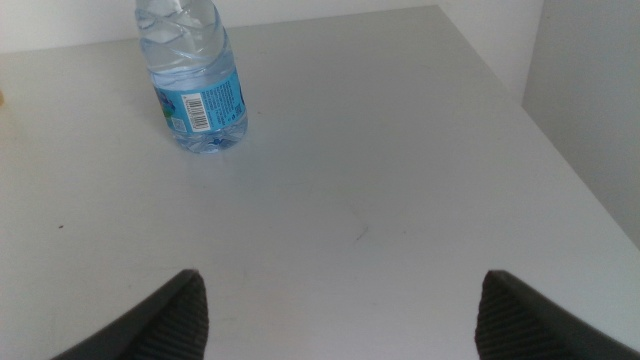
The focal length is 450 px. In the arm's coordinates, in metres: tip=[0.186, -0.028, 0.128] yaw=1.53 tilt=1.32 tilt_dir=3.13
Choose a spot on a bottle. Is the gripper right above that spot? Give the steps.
Bottle: at (185, 48)
Spot straight below the gripper: below the image
Error right in the image ≈ -0.105 m
Error up in the image ≈ 0.245 m
Image right, in the arm's axes = (cos(yaw), sin(yaw)) = (cos(1.53), sin(1.53)) = (0.041, 0.999)
Image up, in the arm's axes = (-sin(yaw), cos(yaw)) = (-0.999, 0.041)
Move = error right × image right + error up × image up = -0.105 × (0.041, 0.999) + 0.245 × (-0.999, 0.041) = (-0.249, -0.095) m
Target = tip + move = (0.186, -0.028) + (-0.249, -0.095) = (-0.063, -0.123) m
Length of the move = √((-0.249)² + (-0.095)²) = 0.267 m
Lined up (within 0.02 m)? 0.267 ≥ 0.02, so no
